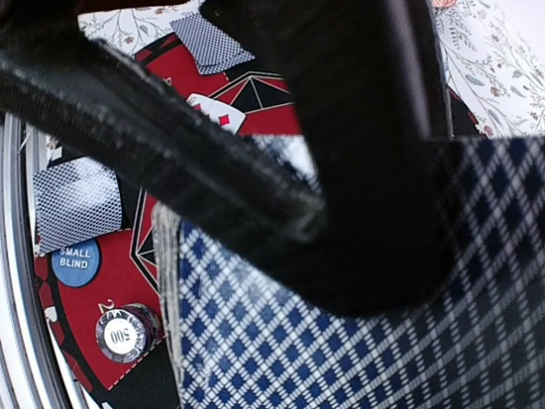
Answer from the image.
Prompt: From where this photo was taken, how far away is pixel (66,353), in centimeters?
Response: 23.0 cm

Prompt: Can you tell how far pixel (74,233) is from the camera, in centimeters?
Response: 25.2 cm

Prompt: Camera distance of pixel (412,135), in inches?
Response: 1.2 in

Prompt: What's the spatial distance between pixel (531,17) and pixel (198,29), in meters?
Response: 0.522 m

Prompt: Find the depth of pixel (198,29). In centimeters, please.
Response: 33.2 cm

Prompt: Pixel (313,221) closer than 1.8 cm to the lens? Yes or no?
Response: no

